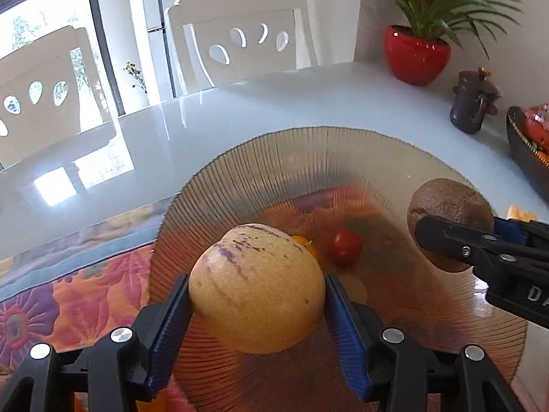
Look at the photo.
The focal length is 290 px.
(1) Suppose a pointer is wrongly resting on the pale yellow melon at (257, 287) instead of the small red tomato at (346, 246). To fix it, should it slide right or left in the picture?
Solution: right
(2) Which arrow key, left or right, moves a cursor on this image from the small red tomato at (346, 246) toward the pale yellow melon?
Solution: left
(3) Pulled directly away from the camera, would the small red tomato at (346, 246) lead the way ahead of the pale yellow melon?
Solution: yes
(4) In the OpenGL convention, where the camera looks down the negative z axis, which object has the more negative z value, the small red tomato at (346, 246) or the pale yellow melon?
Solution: the small red tomato
